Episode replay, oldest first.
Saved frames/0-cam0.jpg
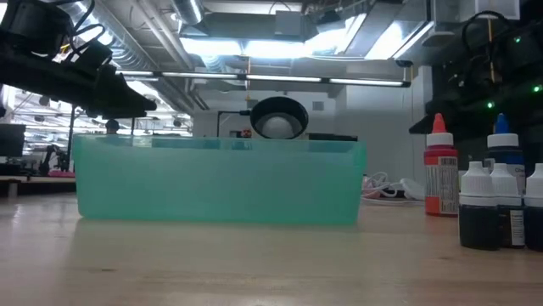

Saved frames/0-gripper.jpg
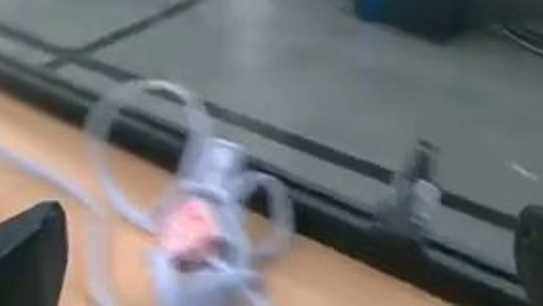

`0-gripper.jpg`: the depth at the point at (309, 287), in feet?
1.0 feet.
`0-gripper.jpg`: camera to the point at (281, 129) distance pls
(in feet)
6.3 feet.
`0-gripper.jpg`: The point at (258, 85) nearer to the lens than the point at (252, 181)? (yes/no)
No.
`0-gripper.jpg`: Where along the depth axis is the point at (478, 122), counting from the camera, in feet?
6.5 feet.
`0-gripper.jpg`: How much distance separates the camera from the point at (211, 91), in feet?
6.9 feet.
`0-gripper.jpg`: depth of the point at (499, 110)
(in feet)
6.8 feet.
